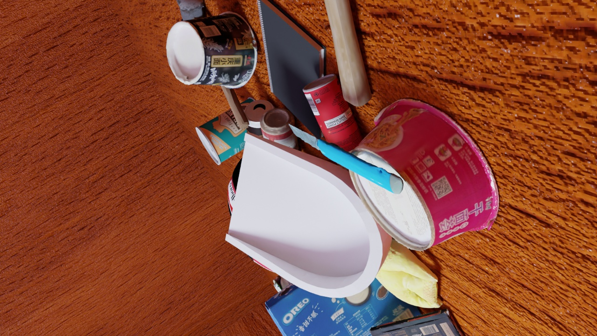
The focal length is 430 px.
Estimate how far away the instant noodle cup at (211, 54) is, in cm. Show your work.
Endpoints: (165, 49), (257, 49)
Actual size: about 16.2 cm
Size in pixels = 257 - 165 = 92 px
Distance from the camera = focal length * actual size / size in pixels = 430 * 16.2 / 92 = 75.7 cm
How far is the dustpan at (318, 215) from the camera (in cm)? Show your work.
Endpoints: (235, 194), (388, 251)
Actual size: about 23.9 cm
Size in pixels = sqrt((388 - 235)^2 + (251 - 194)^2) = 163 px
Distance from the camera = focal length * actual size / size in pixels = 430 * 23.9 / 163 = 63.0 cm
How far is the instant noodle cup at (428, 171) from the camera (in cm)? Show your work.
Endpoints: (394, 102), (479, 230)
Actual size: about 17.7 cm
Size in pixels = sqrt((479 - 394)^2 + (230 - 102)^2) = 154 px
Distance from the camera = focal length * actual size / size in pixels = 430 * 17.7 / 154 = 49.4 cm
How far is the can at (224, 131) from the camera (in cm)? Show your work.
Endpoints: (196, 131), (254, 99)
Actual size: about 15.4 cm
Size in pixels = sqrt((254 - 196)^2 + (131 - 99)^2) = 66 px
Distance from the camera = focal length * actual size / size in pixels = 430 * 15.4 / 66 = 100.3 cm
